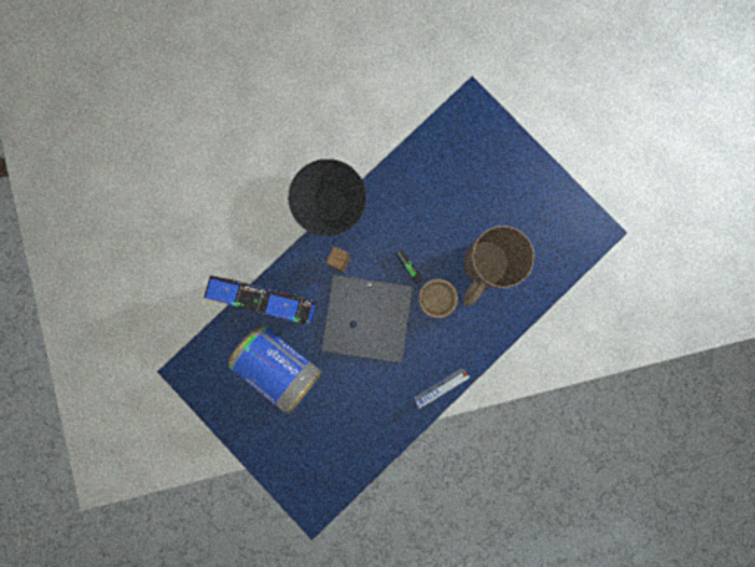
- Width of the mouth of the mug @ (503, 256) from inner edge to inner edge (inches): 3.1
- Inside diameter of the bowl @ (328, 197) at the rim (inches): 4.3
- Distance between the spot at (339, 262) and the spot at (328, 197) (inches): 5.0
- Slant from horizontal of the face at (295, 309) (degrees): 0
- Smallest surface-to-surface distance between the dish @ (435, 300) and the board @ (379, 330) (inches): 0.4
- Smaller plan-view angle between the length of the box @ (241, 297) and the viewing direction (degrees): 77
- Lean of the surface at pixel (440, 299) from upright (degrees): 89
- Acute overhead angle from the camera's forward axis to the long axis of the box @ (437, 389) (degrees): 57
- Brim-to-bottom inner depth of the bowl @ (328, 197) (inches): 1.6
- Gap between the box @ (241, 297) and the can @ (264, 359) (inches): 0.8
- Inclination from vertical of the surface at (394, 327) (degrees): 90
